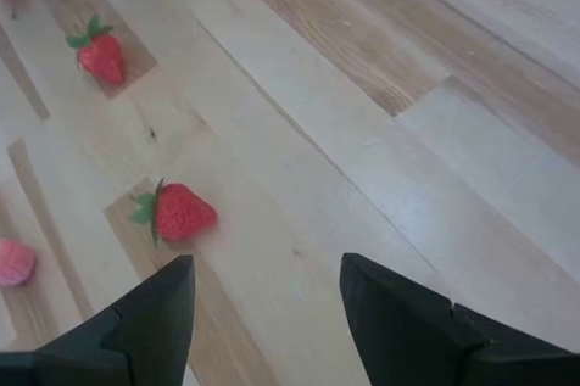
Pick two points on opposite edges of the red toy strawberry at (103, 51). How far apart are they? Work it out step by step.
True span: about 3.2 cm
Edge pixels: (81, 66), (119, 42)
Apparent span = sqrt((119 - 81)^2 + (66 - 42)^2) = 45 px
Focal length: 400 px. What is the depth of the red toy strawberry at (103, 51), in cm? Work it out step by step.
Depth = focal length * true span / apparent span = 400 * 3.2 / 45 = 28.4 cm
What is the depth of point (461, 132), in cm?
21.8
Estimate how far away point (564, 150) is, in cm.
20.1
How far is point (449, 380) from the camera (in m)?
0.062
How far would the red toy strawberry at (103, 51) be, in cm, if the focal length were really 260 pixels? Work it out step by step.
Depth = focal length * true span / apparent span = 260 * 3.2 / 45 = 18.5 cm
